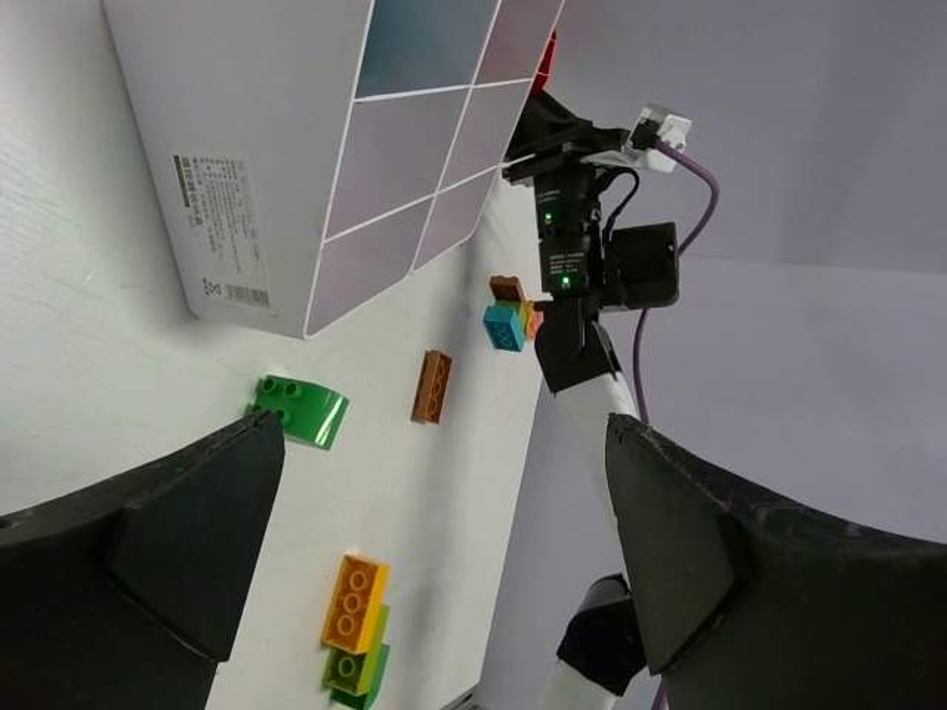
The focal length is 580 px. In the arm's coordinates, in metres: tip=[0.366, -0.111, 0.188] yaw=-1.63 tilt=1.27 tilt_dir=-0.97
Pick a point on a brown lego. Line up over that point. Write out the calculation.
Brown lego: at (435, 370)
Going straight down, the gripper lands at: (13, 361)
Gap right in the picture ≈ 0.322 m
Gap up in the picture ≈ -0.086 m
Picture right, in the arm's axes = (cos(yaw), sin(yaw)) = (cos(-1.63), sin(-1.63)) = (-0.059, -0.998)
Picture up, in the arm's axes = (-sin(yaw), cos(yaw)) = (0.998, -0.059)
Move = gap right × picture right + gap up × picture up = 0.322 × (-0.059, -0.998) + (-0.086) × (0.998, -0.059) = (-0.105, -0.316) m
New position = tip + move = (0.366, -0.111) + (-0.105, -0.316) = (0.261, -0.427) m
Distance to move = √((-0.105)² + (-0.316)²) = 0.333 m
Lined up before the move (within 0.02 m)? 0.333 ≥ 0.02, so no
